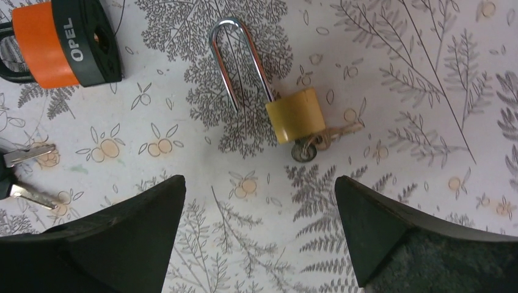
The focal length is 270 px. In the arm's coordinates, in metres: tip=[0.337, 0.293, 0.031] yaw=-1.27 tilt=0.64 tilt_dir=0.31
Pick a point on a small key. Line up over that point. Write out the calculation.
Small key: at (13, 189)
Going straight down, the gripper lands at: (260, 167)
Gap right in the picture ≈ -0.166 m
Gap up in the picture ≈ -0.015 m
Picture right, in the arm's axes = (cos(yaw), sin(yaw)) = (cos(-1.27), sin(-1.27)) = (0.296, -0.955)
Picture up, in the arm's axes = (-sin(yaw), cos(yaw)) = (0.955, 0.296)
Move = gap right × picture right + gap up × picture up = -0.166 × (0.296, -0.955) + (-0.015) × (0.955, 0.296) = (-0.063, 0.154) m
New position = tip + move = (0.337, 0.293) + (-0.063, 0.154) = (0.274, 0.447) m
Distance to move = √((-0.063)² + 0.154²) = 0.166 m
Lined up already (within 0.02 m)? 0.166 ≥ 0.02, so no
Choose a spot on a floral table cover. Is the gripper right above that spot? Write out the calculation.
Floral table cover: at (407, 62)
Going straight down, the gripper lands at: (260, 167)
Gap right in the picture ≈ 0.088 m
Gap up in the picture ≈ 0.066 m
Picture right, in the arm's axes = (cos(yaw), sin(yaw)) = (cos(-1.27), sin(-1.27)) = (0.296, -0.955)
Picture up, in the arm's axes = (-sin(yaw), cos(yaw)) = (0.955, 0.296)
Move = gap right × picture right + gap up × picture up = 0.088 × (0.296, -0.955) + 0.066 × (0.955, 0.296) = (0.089, -0.065) m
New position = tip + move = (0.337, 0.293) + (0.089, -0.065) = (0.426, 0.228) m
Distance to move = √(0.089² + (-0.065)²) = 0.110 m
Lined up (within 0.02 m)? 0.110 ≥ 0.02, so no
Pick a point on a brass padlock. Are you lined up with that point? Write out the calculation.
Brass padlock: at (295, 115)
Going straight down, the gripper lands at: (260, 167)
Gap right in the picture ≈ 0.021 m
Gap up in the picture ≈ 0.035 m
Picture right, in the arm's axes = (cos(yaw), sin(yaw)) = (cos(-1.27), sin(-1.27)) = (0.296, -0.955)
Picture up, in the arm's axes = (-sin(yaw), cos(yaw)) = (0.955, 0.296)
Move = gap right × picture right + gap up × picture up = 0.021 × (0.296, -0.955) + 0.035 × (0.955, 0.296) = (0.040, -0.010) m
New position = tip + move = (0.337, 0.293) + (0.040, -0.010) = (0.377, 0.283) m
Distance to move = √(0.040² + (-0.010)²) = 0.041 m
Lined up (within 0.02 m)? 0.041 ≥ 0.02, so no
